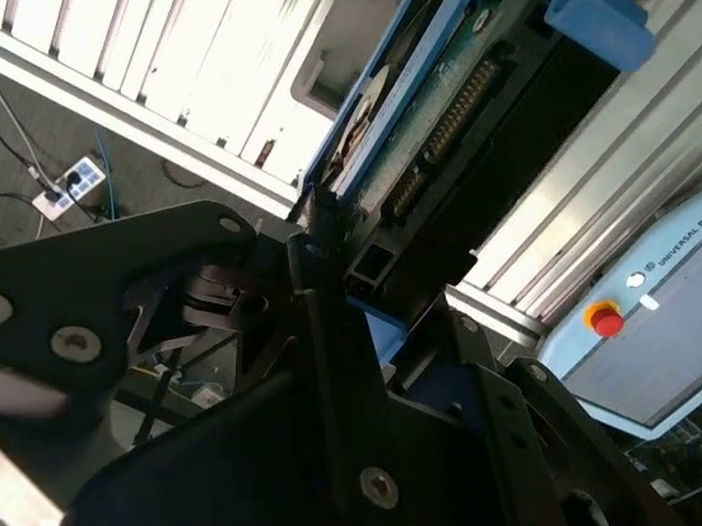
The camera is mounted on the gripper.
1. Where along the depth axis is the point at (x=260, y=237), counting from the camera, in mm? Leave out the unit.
116
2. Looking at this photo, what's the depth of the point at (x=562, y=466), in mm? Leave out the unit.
103
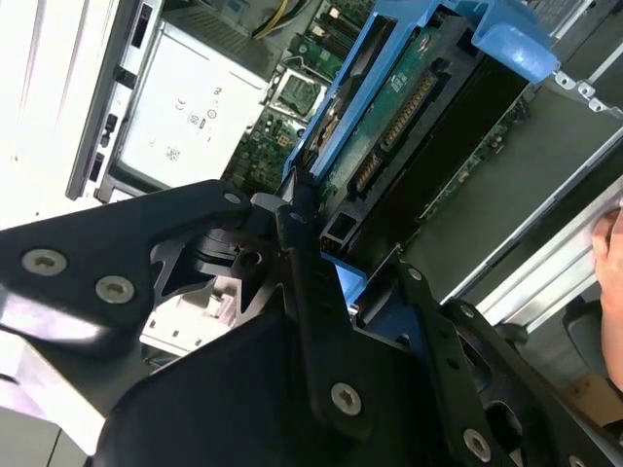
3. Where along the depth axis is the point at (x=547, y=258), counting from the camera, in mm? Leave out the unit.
545
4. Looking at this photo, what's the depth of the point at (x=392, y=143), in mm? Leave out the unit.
113
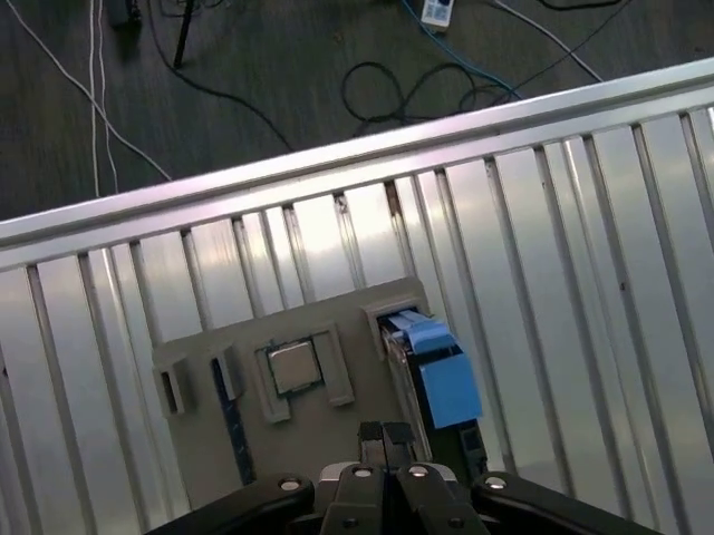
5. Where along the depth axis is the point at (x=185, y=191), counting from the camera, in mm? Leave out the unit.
335
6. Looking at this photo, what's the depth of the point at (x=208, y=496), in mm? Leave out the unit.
324
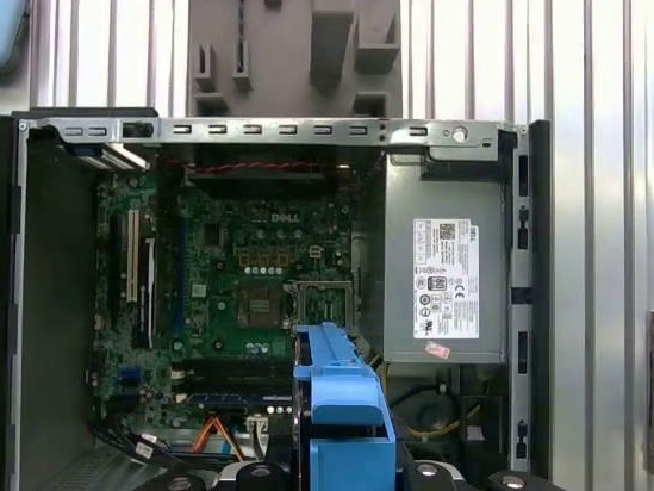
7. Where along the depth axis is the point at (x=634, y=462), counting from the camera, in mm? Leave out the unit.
472
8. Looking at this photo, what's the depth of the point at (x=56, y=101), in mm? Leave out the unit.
465
